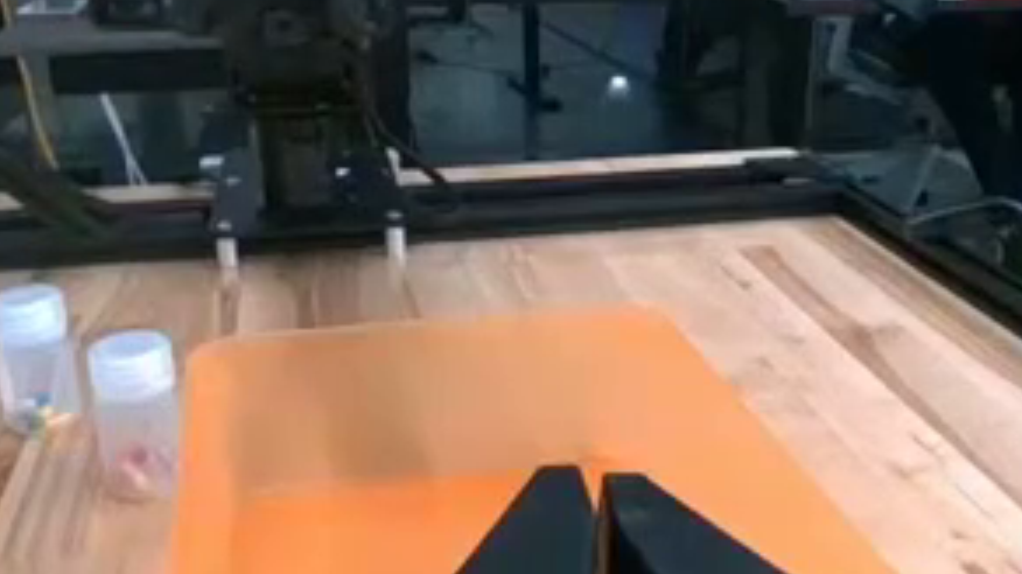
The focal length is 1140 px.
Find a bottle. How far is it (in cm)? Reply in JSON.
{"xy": [134, 355], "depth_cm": 44.5}
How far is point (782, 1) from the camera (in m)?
2.375
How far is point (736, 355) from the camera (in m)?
0.581
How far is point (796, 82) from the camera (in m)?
2.528
